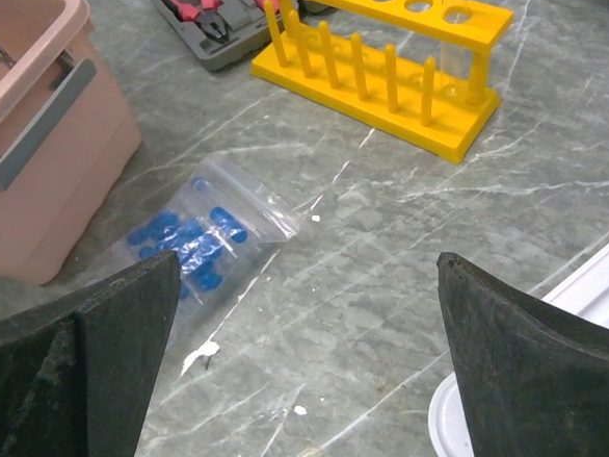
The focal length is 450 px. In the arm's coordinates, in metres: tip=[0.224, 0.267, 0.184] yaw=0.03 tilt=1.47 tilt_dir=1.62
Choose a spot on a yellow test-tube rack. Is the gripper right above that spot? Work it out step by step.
Yellow test-tube rack: pixel (430, 107)
Where the gripper would land: (368, 383)
Gap right in the image ~ 0.064 m
Gap up in the image ~ 0.199 m
Image right, in the arm's axes = (cos(yaw), sin(yaw)) = (cos(0.03), sin(0.03)) = (1.000, 0.030)
Image up, in the arm's axes = (-sin(yaw), cos(yaw)) = (-0.030, 1.000)
Move = gap right * image right + gap up * image up = 0.064 * (1.000, 0.030) + 0.199 * (-0.030, 1.000) = (0.058, 0.201) m
New position = tip + move = (0.224, 0.267) + (0.058, 0.201) = (0.282, 0.468) m
Length of the move = sqrt(0.058**2 + 0.201**2) = 0.209 m
Lined up (within 0.02 m)? 0.209 >= 0.02, so no
